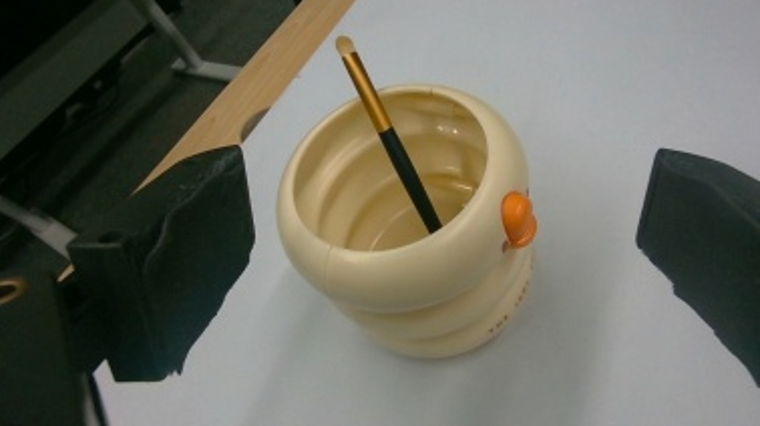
> which is nearer, the cup at <411, 254> or the black-and-gold brush at <391, 133>
The cup.
> In the real world, how wide is the cup at <411, 254>, in cm? A rough figure will do. Say it as you would aloud.
Nine centimetres.
> How far back from the lens is the orange knob at <517, 220>, in cm? A rough figure will do. Say it as you would aloud.
Fifteen centimetres.
